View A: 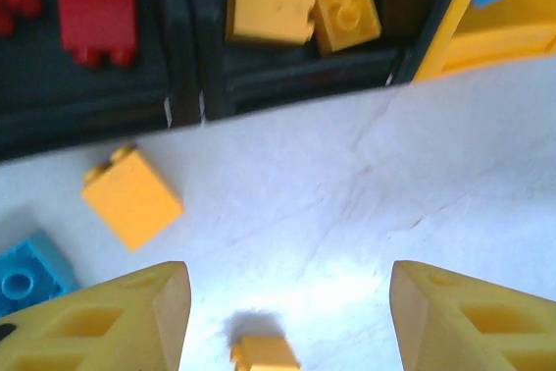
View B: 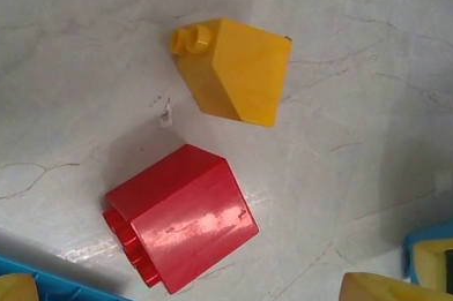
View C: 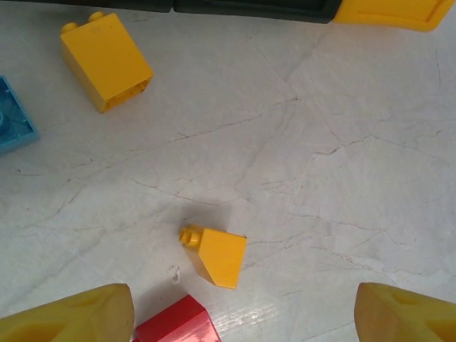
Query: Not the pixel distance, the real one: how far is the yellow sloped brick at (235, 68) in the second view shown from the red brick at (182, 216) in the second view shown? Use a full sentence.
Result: As the crow flies, the yellow sloped brick at (235, 68) in the second view shown to the red brick at (182, 216) in the second view shown is 5.1 centimetres.
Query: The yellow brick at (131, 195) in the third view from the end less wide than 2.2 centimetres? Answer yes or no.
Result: no
